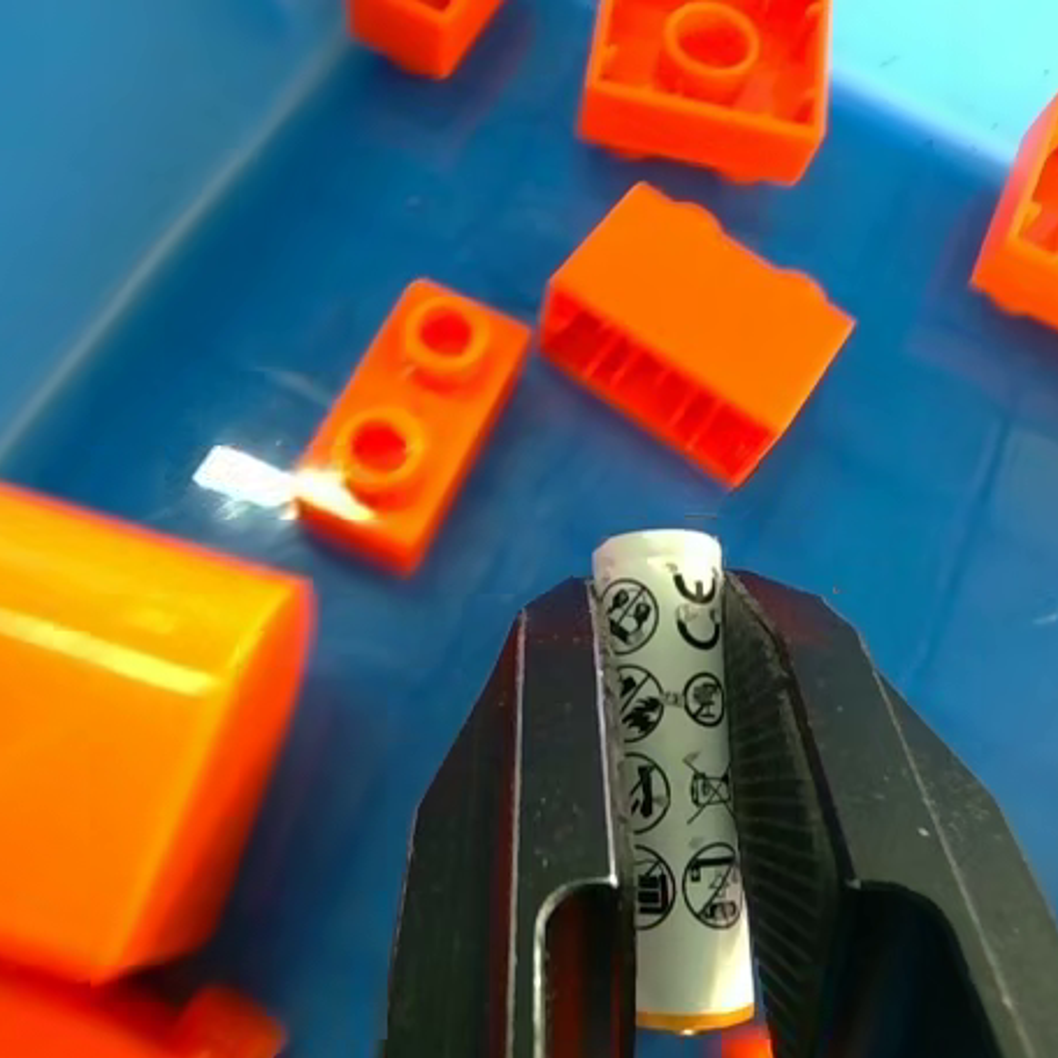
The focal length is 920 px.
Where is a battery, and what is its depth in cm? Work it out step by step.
Position in the image: (671, 780)
Edge pixels: (655, 532), (693, 1030)
Size in pixels = sqrt((693 - 655)^2 + (1030 - 532)^2) = 499 px
Physical size: about 4.8 cm
Distance from the camera = focal length * physical size / size in pixels = 920 * 4.8 / 499 = 8.8 cm
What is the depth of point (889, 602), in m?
0.121
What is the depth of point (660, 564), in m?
0.095
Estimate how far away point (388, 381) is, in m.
0.111
